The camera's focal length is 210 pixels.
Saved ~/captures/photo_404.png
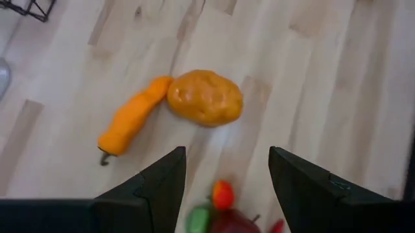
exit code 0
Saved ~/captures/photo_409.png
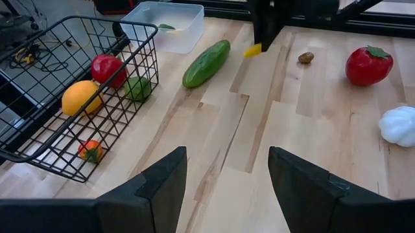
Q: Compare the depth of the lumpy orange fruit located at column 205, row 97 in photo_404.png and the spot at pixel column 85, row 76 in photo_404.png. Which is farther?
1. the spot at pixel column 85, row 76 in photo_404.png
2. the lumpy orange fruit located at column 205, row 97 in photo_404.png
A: 1
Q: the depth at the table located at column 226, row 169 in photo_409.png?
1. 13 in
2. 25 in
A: 1
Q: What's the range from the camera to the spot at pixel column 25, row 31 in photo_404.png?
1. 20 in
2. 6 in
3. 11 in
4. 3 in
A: 3
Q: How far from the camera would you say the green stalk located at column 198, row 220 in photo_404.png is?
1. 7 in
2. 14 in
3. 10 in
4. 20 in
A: 3
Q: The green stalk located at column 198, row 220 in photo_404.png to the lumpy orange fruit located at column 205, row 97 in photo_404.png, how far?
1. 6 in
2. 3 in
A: 1
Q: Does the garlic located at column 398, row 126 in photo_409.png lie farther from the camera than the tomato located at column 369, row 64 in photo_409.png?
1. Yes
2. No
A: 2
